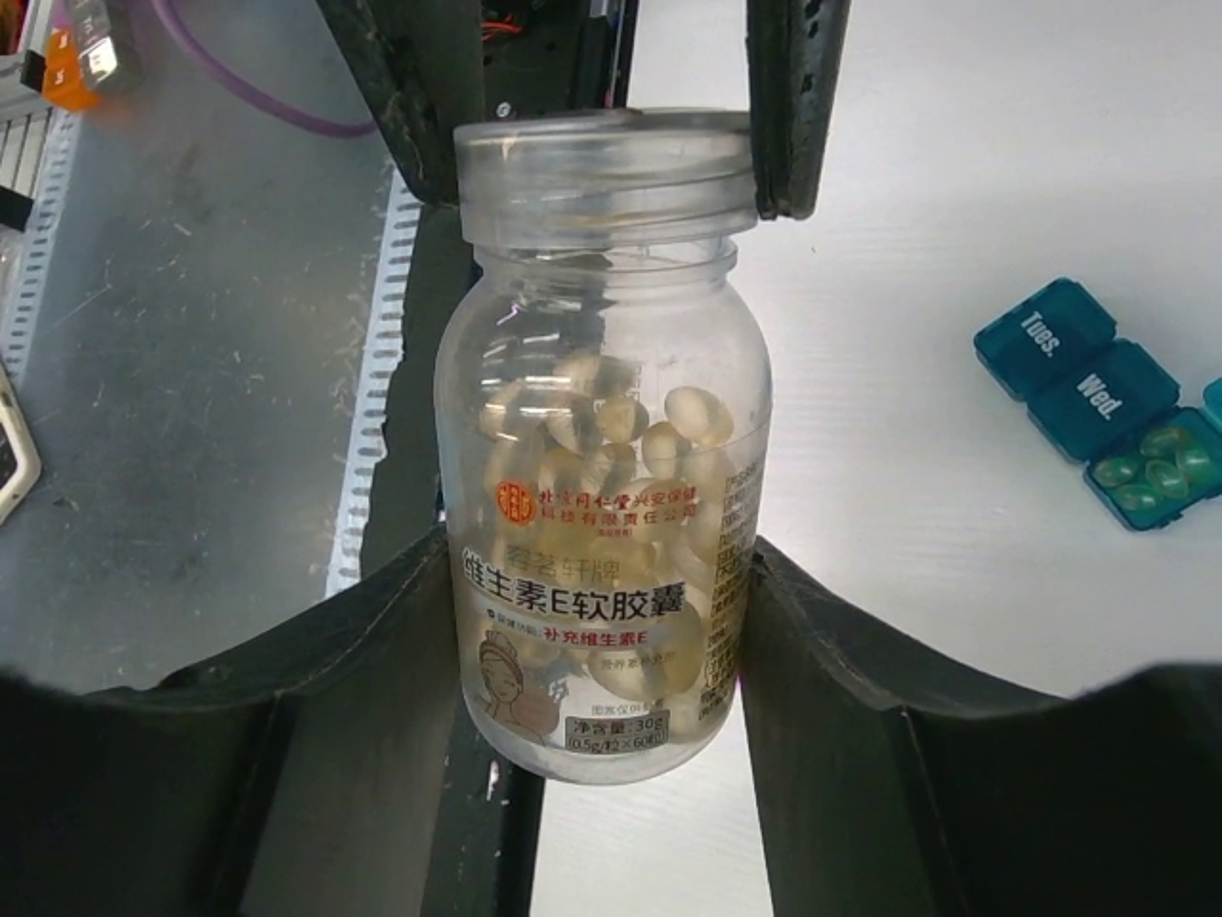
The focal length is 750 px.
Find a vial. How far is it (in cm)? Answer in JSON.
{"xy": [604, 386], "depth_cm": 9.4}
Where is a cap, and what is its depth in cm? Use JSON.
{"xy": [621, 176], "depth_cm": 8.3}
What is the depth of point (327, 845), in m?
0.079
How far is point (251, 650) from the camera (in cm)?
8.7
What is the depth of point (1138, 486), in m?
0.243
